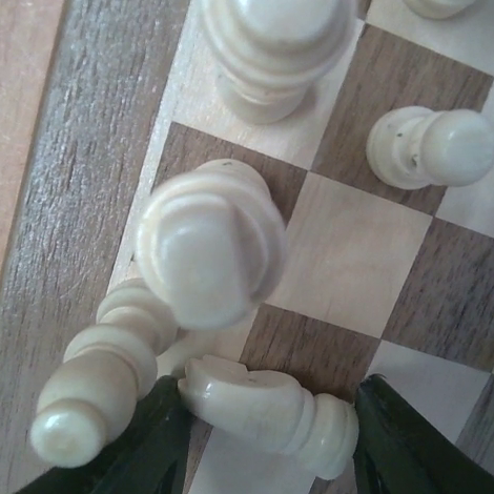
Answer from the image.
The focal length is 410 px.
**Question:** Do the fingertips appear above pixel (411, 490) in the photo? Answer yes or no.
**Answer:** yes

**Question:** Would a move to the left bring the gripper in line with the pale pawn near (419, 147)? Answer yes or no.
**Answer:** no

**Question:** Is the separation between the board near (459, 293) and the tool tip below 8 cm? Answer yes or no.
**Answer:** yes

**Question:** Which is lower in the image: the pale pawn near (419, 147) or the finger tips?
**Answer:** the finger tips

